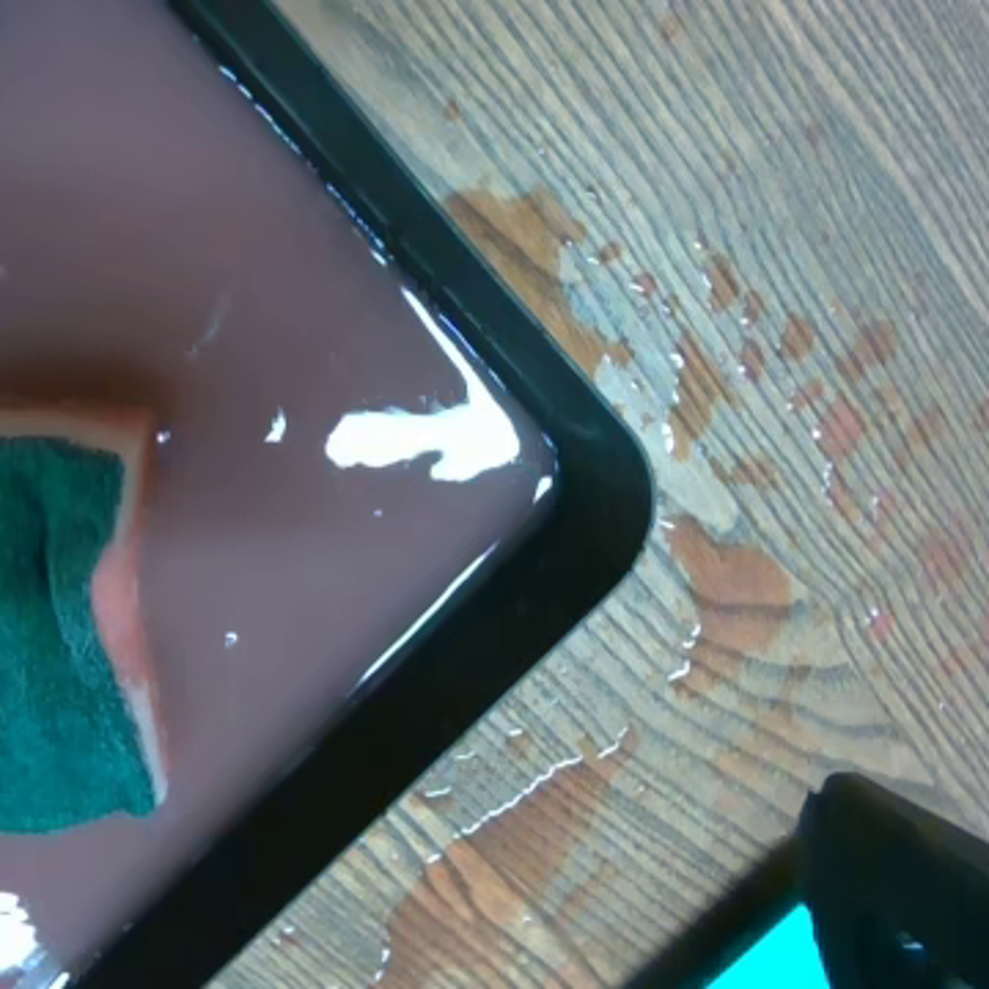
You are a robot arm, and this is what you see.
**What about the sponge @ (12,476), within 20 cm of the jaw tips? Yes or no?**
yes

